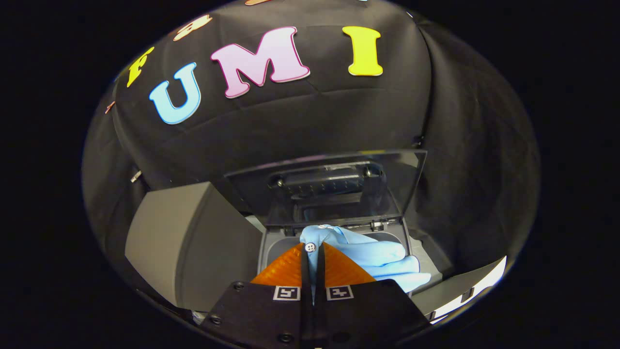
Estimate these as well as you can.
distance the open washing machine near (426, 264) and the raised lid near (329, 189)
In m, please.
1.041
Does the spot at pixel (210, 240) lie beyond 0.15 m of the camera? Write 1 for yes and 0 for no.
1
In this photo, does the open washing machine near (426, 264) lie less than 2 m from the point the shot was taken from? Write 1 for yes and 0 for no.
1
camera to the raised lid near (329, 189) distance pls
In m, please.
0.274
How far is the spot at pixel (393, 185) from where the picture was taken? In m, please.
0.268
